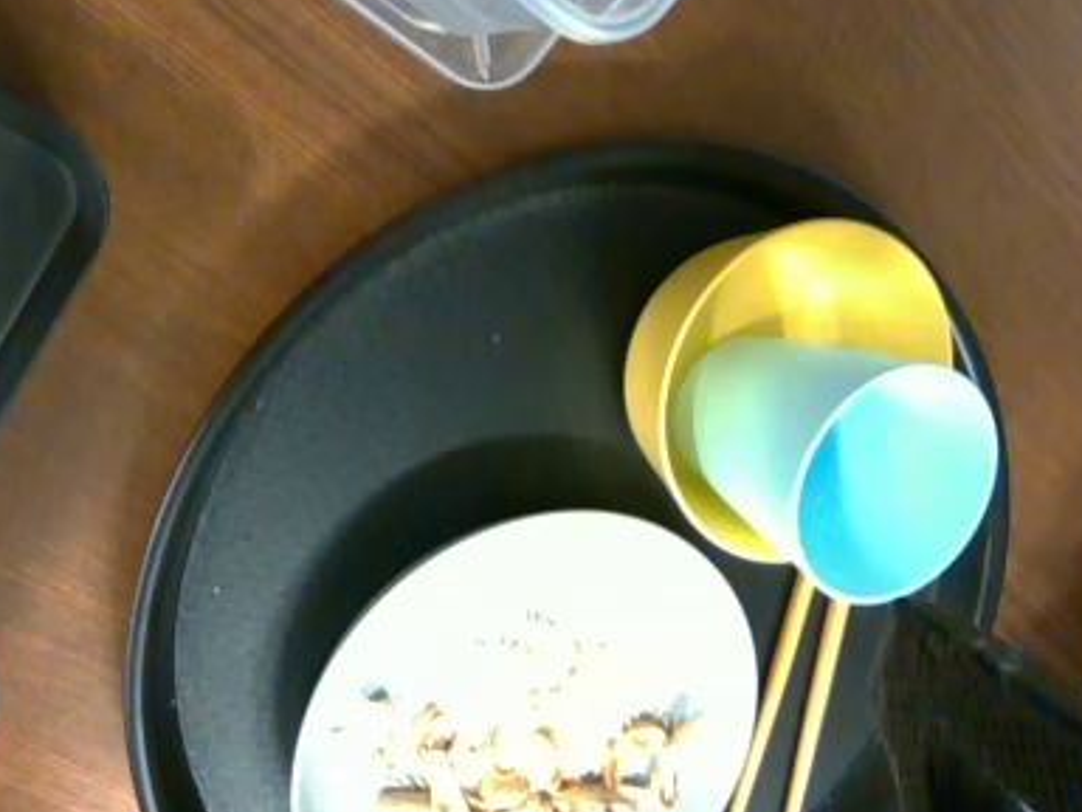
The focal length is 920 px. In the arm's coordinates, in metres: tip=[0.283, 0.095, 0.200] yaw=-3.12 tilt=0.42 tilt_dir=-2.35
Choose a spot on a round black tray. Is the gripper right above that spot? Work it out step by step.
Round black tray: pixel (415, 421)
Spot straight below the gripper: (234, 327)
Offset right in the image ≈ 0.061 m
Offset up in the image ≈ -0.035 m
Image right, in the arm's axes = (cos(yaw), sin(yaw)) = (cos(-3.12), sin(-3.12)) = (-1.000, -0.022)
Image up, in the arm's axes = (-sin(yaw), cos(yaw)) = (0.022, -1.000)
Move = offset right * image right + offset up * image up = 0.061 * (-1.000, -0.022) + (-0.035) * (0.022, -1.000) = (-0.062, 0.034) m
Target = tip + move = (0.283, 0.095) + (-0.062, 0.034) = (0.221, 0.129) m
Distance to move = sqrt((-0.062)^2 + 0.034^2) = 0.071 m
Lined up (within 0.02 m)? 0.071 >= 0.02, so no
